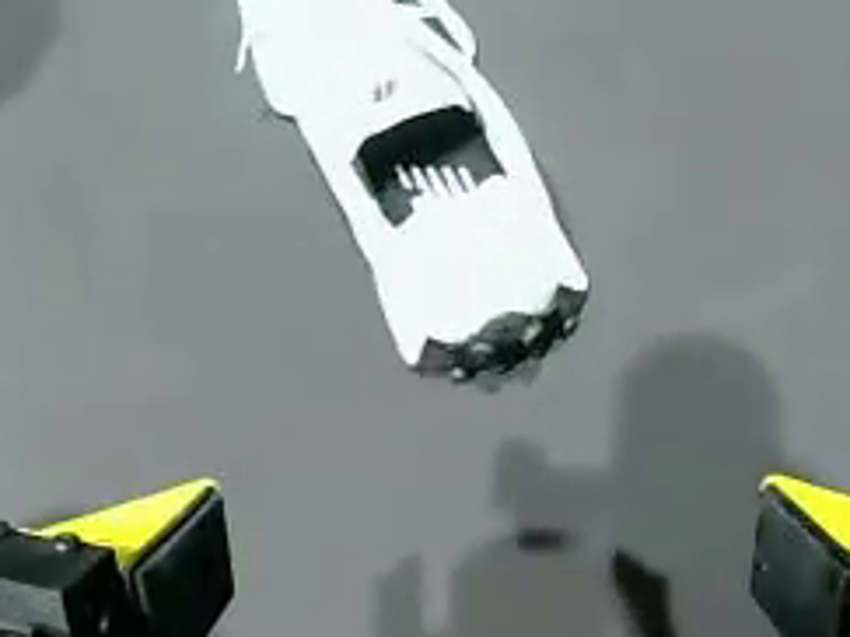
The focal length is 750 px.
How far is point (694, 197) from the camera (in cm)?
36.3
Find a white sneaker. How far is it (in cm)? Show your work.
Location: (362, 54)
Edge pixels: (317, 163), (478, 72)
Apparent span = sqrt((478 - 317)^2 + (163 - 72)^2) = 185 px
Physical span: about 7.8 cm
Depth = focal length * physical span / apparent span = 750 * 7.8 / 185 = 31.6 cm
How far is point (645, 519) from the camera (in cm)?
31.0
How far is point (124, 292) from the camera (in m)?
0.386
